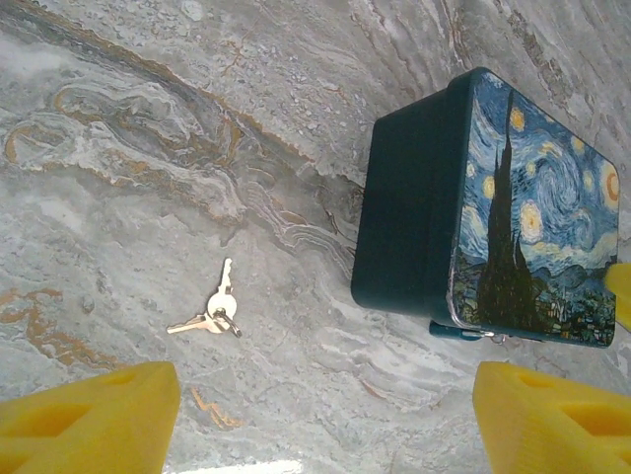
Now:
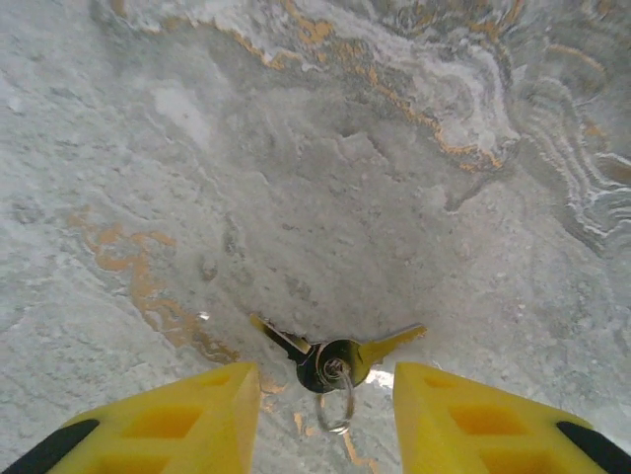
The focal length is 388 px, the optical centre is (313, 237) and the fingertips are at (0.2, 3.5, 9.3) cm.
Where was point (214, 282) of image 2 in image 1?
[93, 313]
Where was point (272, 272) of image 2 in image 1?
[131, 298]
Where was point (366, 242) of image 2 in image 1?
[183, 270]
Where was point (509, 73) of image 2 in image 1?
[235, 180]
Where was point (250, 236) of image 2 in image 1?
[114, 279]
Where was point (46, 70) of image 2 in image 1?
out of view
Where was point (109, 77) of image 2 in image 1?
[6, 197]
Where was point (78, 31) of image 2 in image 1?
out of view
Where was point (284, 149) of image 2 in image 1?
[129, 227]
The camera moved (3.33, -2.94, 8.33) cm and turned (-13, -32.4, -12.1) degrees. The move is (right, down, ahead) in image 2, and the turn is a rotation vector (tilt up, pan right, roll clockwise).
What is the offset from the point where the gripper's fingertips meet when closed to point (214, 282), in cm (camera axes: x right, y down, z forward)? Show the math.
Same point in image 1: (93, 313)
Lens distortion: small
Corrected for the turn = (93, 313) rotated by (13, 32.4, 12.1) degrees = (332, 199)
Parallax in x = 332 - 214 = 118 px
Pixels from centre = 332 - 313 = 19 px
Depth = (focal length * move right - pixels from centre * move ahead) / parallax = (388 * 3.33 - 19 * 8.33) / 118 = (1292.04 - 158.27) / 118 = 1133.77 / 118 = 9.6 cm
Right of the camera = (x - centre x) * depth / focal length = (214 - 313) * 9.6 / 388 = -2.4 cm
Down from the camera = (y - centre y) * depth / focal length = (282 - 237) * 9.6 / 388 = 1.1 cm
From the fingertips = (right, down, depth) - fingertips = (-2.4, 1.1, 9.6) - (0.2, 3.5, 9.3) = (-2.6, -2.4, 0.3) cm
Between the fingers? no
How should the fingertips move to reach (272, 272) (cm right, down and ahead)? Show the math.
Same point in image 1: (131, 298)
Lens distortion: small
Corrected for the turn = (131, 298) rotated by (13, 32.4, 12.1) degrees = (363, 193)
Parallax in x = 363 - 272 = 91 px
Pixels from centre = 363 - 313 = 50 px
Depth = (focal length * move right - pixels from centre * move ahead) / parallax = (388 * 3.33 - 50 * 8.33) / 91 = (1292.04 - 416.5) / 91 = 875.54 / 91 = 9.6 cm
Right of the camera = (x - centre x) * depth / focal length = (272 - 313) * 9.6 / 388 = -1.0 cm
Down from the camera = (y - centre y) * depth / focal length = (272 - 237) * 9.6 / 388 = 0.9 cm
From the fingertips = (right, down, depth) - fingertips = (-1.0, 0.9, 9.6) - (0.2, 3.5, 9.3) = (-1.2, -2.6, 0.3) cm
Between the fingers? no
